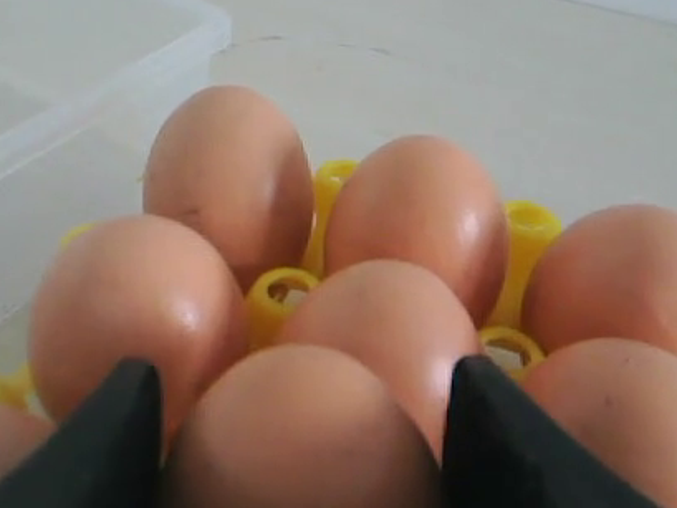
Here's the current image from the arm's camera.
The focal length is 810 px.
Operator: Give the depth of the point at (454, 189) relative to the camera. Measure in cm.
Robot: About 17.8 cm
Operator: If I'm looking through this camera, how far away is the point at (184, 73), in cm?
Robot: About 23.5 cm
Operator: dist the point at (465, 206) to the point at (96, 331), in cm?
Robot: About 8.1 cm
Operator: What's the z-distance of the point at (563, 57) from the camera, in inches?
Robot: About 15.5 in
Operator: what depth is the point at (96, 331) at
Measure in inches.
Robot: About 5.7 in
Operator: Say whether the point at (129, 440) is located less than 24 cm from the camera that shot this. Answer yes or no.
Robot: Yes
